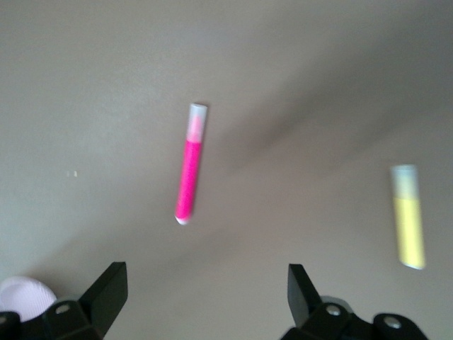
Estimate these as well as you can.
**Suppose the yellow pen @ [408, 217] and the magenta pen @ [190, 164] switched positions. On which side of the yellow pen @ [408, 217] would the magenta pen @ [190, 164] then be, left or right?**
Right.

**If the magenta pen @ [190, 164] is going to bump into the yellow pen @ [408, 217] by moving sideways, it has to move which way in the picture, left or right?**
Right.

